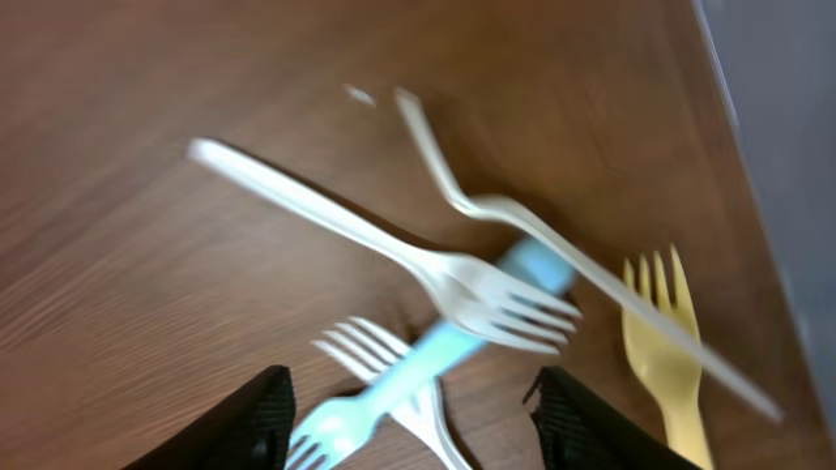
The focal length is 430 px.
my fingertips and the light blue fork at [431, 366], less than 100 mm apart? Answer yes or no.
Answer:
yes
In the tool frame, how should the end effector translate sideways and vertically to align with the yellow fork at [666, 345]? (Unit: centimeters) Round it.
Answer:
right 9 cm and down 3 cm
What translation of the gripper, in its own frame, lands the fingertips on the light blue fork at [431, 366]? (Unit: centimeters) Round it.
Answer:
right 1 cm, down 5 cm and forward 6 cm
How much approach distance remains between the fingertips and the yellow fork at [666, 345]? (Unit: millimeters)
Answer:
50 mm
